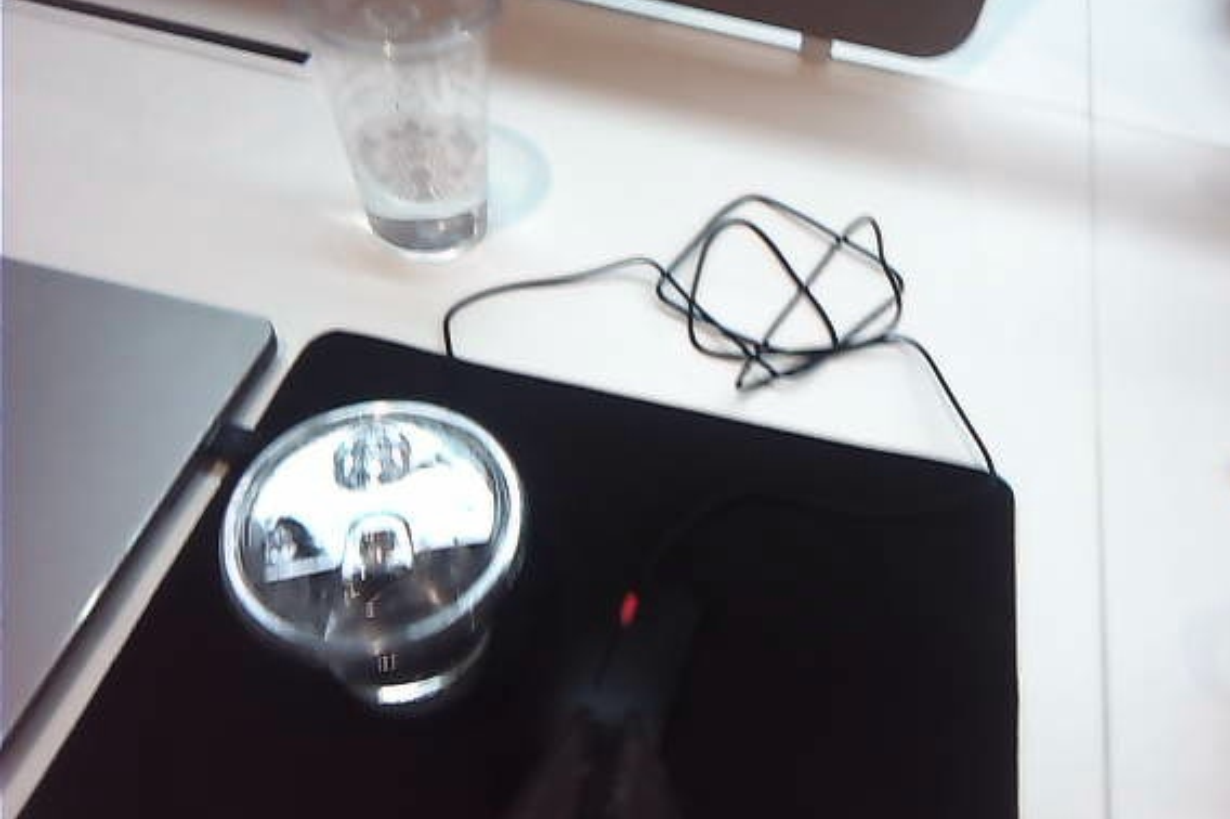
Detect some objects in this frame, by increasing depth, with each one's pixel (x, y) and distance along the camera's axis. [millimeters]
- clear glass cup: [377, 544]; 324 mm
- silver laptop: [109, 393]; 448 mm
- black cable: [761, 360]; 523 mm

